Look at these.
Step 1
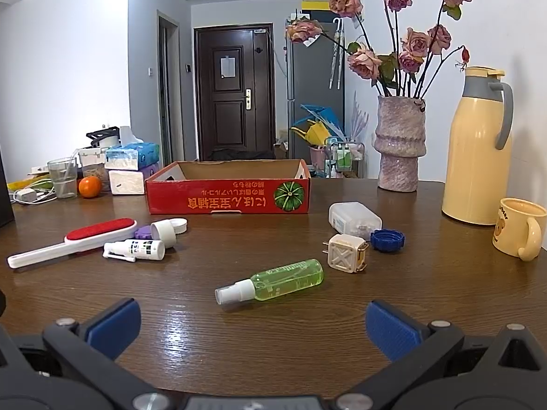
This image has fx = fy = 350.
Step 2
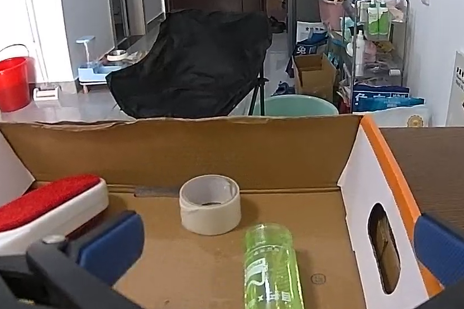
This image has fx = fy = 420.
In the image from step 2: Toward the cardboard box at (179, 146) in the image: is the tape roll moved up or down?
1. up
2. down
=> 1
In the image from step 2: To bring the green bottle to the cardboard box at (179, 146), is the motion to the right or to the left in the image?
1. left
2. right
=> 1
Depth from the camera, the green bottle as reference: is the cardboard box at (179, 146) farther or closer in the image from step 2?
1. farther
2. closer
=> 1
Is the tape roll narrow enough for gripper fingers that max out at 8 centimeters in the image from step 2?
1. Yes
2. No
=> 1
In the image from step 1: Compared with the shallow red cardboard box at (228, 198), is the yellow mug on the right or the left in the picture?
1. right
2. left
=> 1
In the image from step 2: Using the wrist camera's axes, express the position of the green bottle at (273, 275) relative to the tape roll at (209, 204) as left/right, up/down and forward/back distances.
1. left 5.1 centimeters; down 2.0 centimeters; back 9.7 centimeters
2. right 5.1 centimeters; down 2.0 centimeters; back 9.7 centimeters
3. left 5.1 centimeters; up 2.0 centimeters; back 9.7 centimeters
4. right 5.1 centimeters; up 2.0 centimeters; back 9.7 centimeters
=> 2
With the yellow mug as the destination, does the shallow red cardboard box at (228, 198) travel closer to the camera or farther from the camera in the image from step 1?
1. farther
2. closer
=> 2
